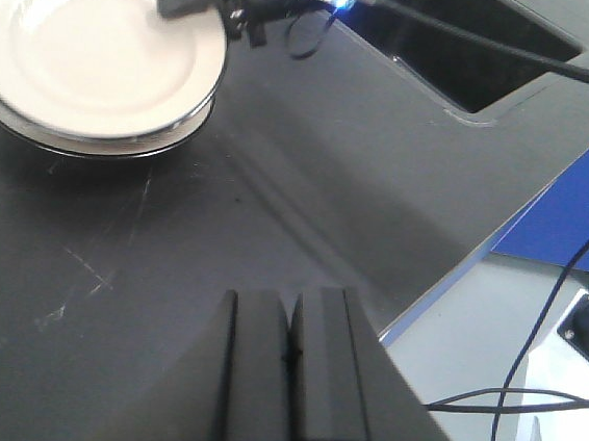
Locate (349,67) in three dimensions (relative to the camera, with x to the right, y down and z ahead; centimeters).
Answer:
(7.6, -21.3, 70.3)

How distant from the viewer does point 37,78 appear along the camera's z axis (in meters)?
0.414

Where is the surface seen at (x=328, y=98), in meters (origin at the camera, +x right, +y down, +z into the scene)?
(0.043, -0.156, 0.649)

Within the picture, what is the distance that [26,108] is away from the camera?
39.4cm

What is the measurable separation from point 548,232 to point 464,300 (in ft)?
1.070

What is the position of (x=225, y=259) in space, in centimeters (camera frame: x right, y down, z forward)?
(-6.2, 3.5, 46.3)

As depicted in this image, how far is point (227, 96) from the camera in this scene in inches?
24.01

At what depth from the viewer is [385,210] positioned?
55.8 centimetres

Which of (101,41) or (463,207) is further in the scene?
(463,207)

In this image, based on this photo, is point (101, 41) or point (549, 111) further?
point (549, 111)

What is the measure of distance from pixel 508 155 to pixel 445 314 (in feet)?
2.809

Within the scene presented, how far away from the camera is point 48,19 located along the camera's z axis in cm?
43.4

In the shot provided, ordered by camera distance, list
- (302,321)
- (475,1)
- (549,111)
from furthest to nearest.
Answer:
(475,1) → (549,111) → (302,321)

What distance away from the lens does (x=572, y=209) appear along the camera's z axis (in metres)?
1.437

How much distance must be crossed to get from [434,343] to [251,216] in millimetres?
1016

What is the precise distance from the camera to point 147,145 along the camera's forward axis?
1.446 ft

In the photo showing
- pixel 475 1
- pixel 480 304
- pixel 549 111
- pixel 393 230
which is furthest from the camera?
pixel 480 304

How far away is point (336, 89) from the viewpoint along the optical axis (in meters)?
0.665

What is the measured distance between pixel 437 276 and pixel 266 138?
0.238 m

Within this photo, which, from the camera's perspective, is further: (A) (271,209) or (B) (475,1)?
(B) (475,1)

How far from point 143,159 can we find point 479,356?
115.5 centimetres

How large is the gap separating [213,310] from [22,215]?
0.181m

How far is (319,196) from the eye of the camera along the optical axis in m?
0.547
